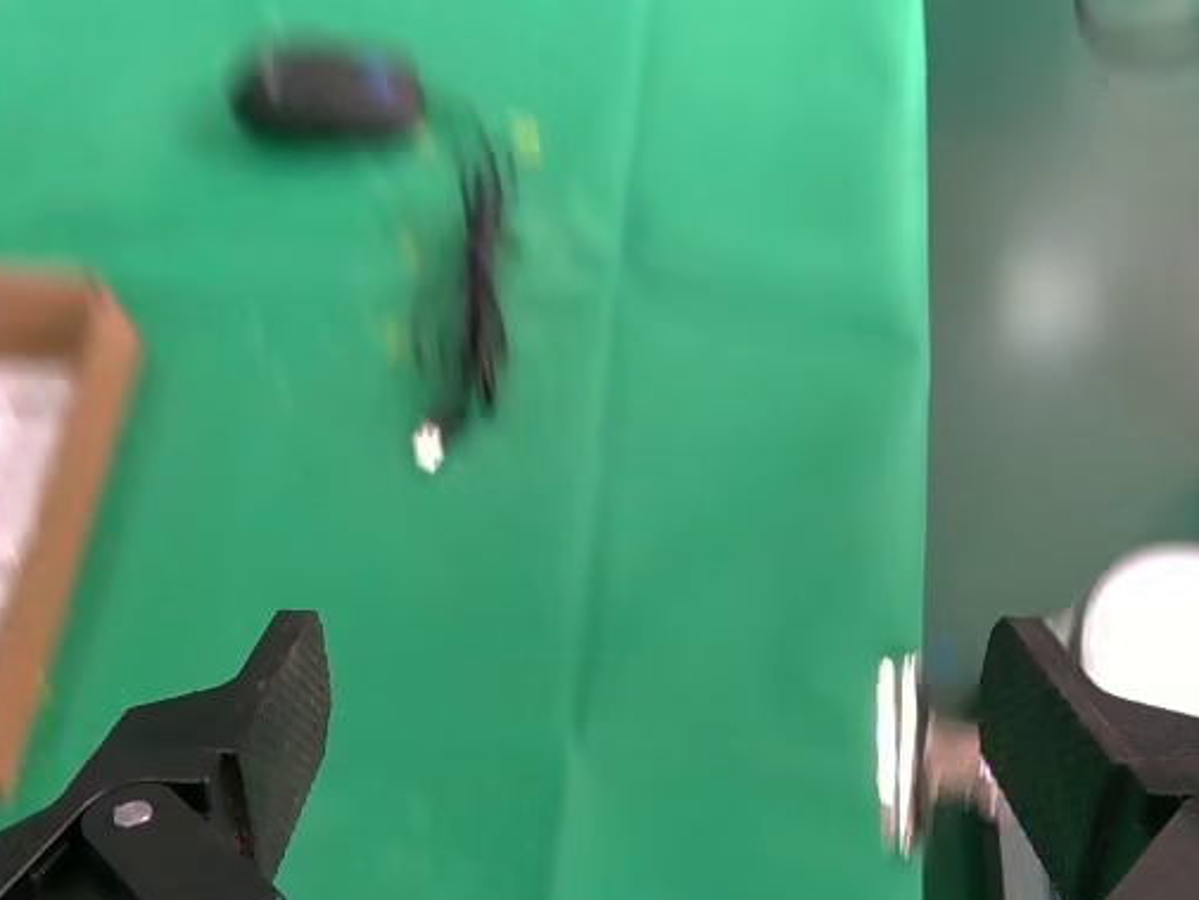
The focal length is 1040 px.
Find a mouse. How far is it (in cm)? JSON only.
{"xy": [326, 96], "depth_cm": 54.1}
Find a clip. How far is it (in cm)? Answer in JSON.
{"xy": [908, 756], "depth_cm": 42.9}
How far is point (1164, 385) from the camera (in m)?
0.504
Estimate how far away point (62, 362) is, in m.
0.504
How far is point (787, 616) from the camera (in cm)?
45.3
